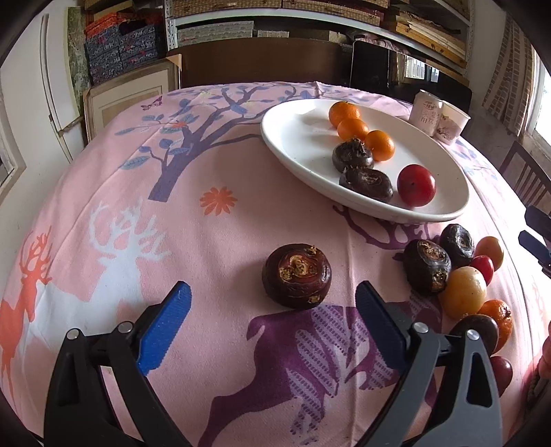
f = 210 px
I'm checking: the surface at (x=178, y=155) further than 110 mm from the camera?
Yes
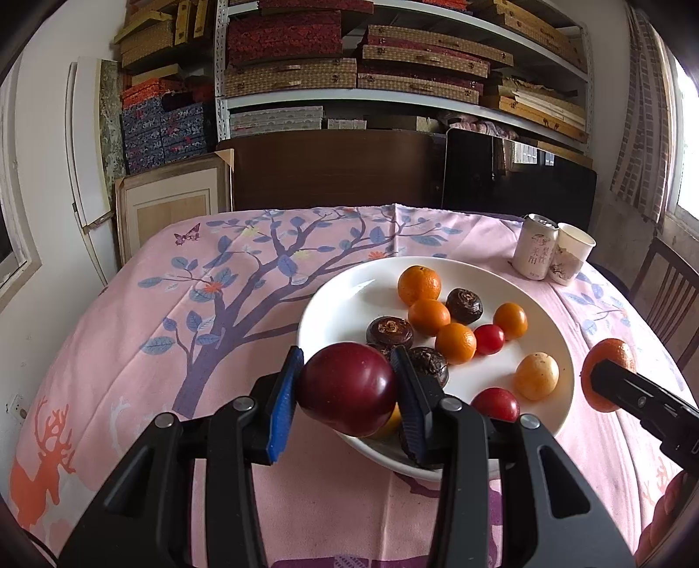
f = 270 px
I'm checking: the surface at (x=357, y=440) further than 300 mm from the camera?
No
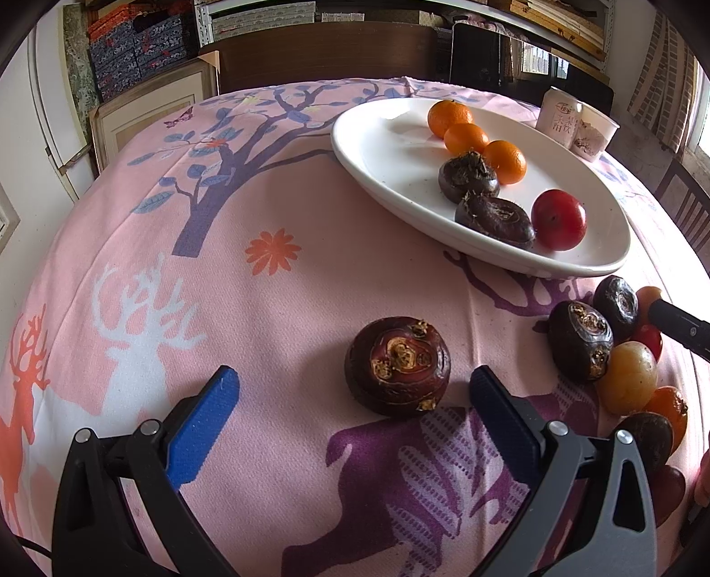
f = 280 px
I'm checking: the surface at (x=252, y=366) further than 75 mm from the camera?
Yes
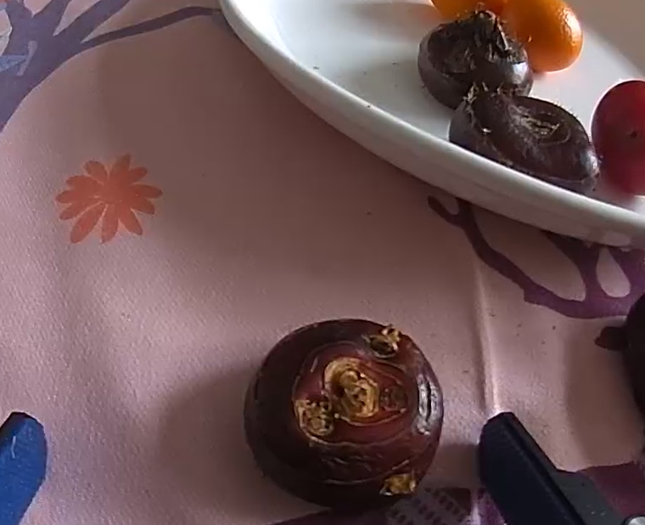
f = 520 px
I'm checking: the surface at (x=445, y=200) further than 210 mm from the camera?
No
